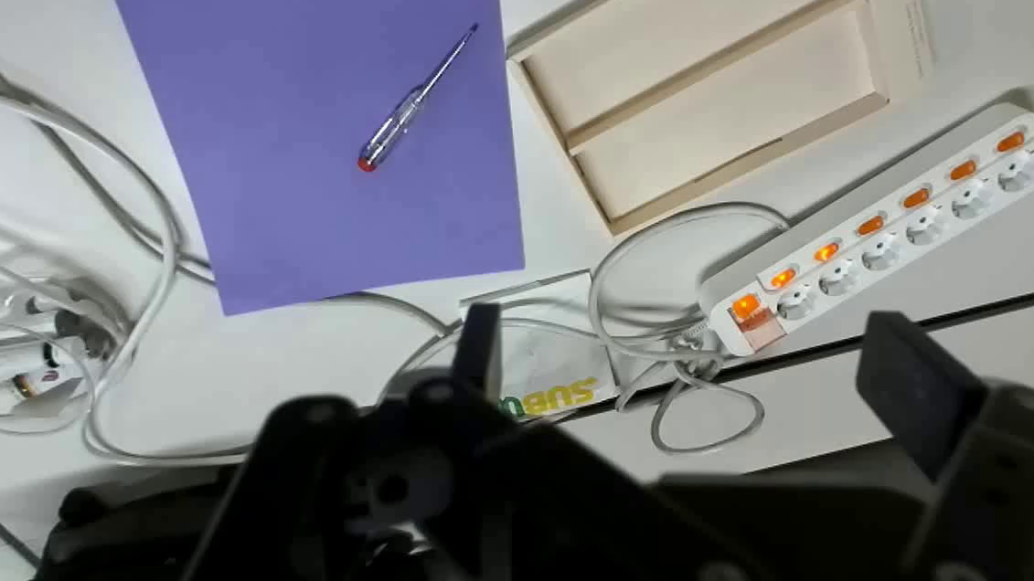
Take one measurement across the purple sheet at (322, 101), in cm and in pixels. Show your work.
Physical size ≈ 25.7 cm
Edges: (162, 118), (505, 82)
Size in pixels = √((505 - 162)² + (118 - 82)²) = 345 px
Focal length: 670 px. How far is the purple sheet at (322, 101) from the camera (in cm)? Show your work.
Distance from the camera = focal length × physical size / size in pixels = 670 × 25.7 / 345 = 49.9 cm
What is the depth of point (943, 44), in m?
0.541
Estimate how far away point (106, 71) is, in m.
0.479
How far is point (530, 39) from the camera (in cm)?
49.3
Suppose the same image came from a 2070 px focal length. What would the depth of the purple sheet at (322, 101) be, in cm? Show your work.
Distance from the camera = focal length × physical size / size in pixels = 2070 × 25.7 / 345 = 154.2 cm
